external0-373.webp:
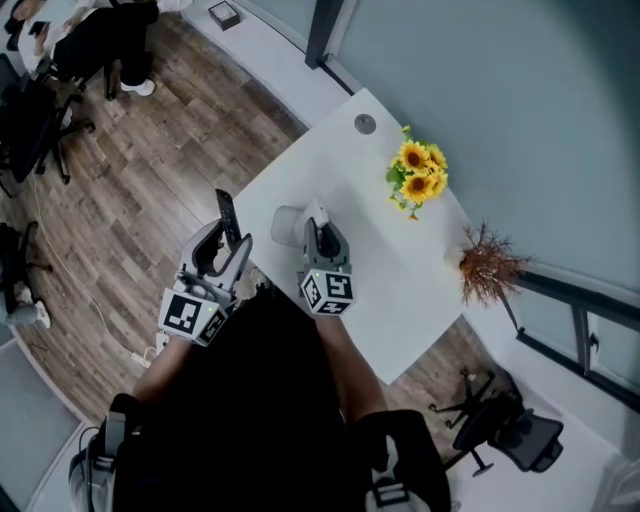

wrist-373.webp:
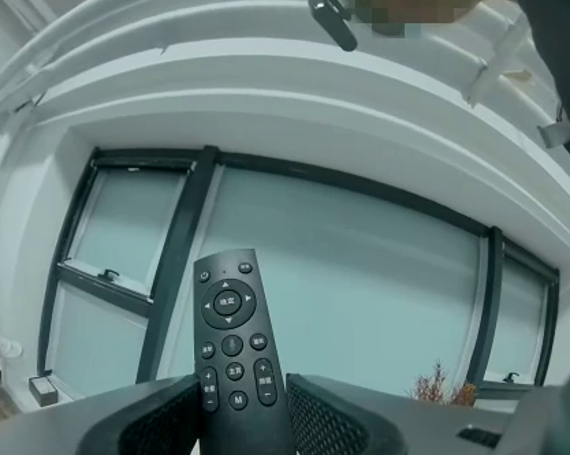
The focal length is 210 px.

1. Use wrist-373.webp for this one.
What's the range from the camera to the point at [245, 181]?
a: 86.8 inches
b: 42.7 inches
b
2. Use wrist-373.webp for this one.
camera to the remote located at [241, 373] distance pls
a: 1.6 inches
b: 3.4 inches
b
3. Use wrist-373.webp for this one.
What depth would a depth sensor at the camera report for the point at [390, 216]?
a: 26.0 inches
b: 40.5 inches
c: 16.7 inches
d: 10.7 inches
b
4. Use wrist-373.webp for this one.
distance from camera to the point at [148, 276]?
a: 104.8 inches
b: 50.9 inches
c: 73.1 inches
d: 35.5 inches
d
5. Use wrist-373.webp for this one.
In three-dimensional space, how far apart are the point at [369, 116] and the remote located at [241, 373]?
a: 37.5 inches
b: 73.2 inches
a
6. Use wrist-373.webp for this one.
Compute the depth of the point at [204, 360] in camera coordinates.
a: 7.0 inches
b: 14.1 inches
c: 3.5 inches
c
